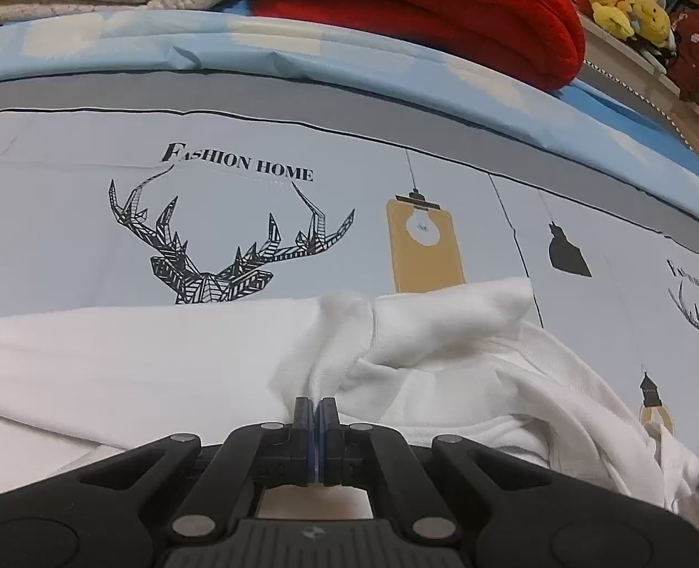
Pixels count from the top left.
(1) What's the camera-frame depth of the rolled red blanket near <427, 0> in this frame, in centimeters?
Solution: 49.5 centimeters
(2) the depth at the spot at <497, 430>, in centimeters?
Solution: 18.2 centimeters
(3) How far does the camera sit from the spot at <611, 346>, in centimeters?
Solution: 31.4 centimeters
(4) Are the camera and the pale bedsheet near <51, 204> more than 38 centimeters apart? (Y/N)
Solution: N
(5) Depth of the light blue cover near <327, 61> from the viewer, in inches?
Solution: 16.6 inches
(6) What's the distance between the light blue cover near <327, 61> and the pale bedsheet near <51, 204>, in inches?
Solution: 13.0 inches
